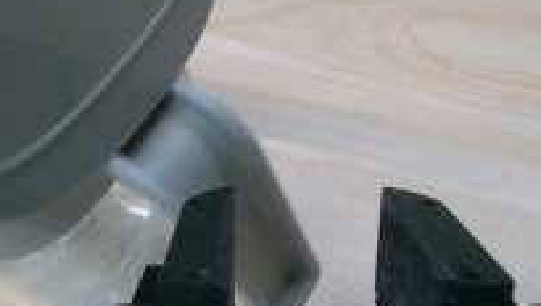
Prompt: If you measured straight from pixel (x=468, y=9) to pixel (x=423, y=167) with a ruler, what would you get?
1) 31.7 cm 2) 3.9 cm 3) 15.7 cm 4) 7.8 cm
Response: 4)

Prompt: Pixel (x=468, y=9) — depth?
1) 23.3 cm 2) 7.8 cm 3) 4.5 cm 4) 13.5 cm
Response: 1)

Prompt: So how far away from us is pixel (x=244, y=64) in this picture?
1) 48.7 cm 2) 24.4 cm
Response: 2)

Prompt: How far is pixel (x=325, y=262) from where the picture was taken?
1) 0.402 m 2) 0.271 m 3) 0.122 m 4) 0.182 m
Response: 4)

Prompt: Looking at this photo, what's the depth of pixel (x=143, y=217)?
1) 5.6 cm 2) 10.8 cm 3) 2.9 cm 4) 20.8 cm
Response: 4)

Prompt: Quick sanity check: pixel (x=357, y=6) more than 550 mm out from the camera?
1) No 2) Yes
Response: 1)

